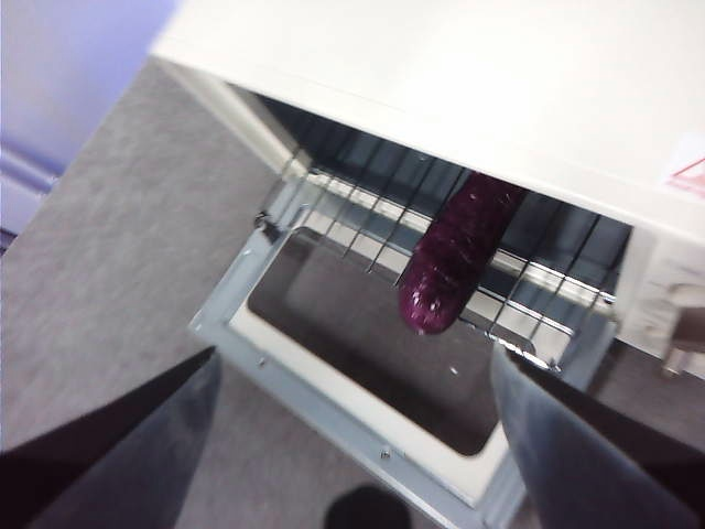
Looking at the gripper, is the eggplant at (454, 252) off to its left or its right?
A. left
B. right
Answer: B
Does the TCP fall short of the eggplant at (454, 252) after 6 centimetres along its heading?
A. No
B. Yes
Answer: B
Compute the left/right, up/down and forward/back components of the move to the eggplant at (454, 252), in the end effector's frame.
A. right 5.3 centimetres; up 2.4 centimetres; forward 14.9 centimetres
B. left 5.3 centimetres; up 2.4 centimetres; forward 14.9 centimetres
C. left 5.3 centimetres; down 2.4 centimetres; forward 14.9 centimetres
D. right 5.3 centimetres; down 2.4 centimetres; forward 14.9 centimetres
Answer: D
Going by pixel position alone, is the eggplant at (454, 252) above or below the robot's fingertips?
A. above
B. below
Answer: A
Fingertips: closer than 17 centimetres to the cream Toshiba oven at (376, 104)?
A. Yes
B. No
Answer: A
